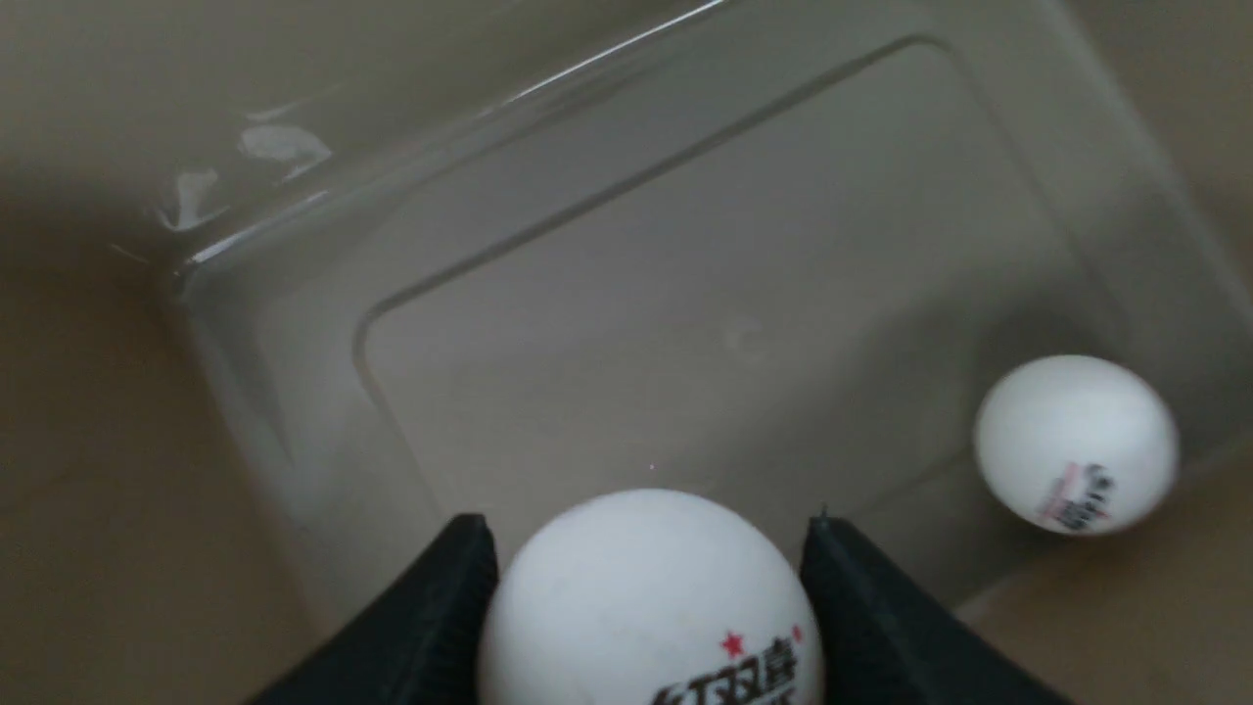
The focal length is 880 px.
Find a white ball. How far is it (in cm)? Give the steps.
Pixel: (650, 610)
Edge pixels: (493, 597), (806, 597)
Apparent size = 806 − 493 = 313 px
Physical size ≈ 3.6 cm
Distance from the camera = focal length × physical size / apparent size = 880 × 3.6 / 313 = 10.1 cm
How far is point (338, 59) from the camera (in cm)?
18.9
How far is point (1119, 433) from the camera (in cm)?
18.4
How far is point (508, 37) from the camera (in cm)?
21.4
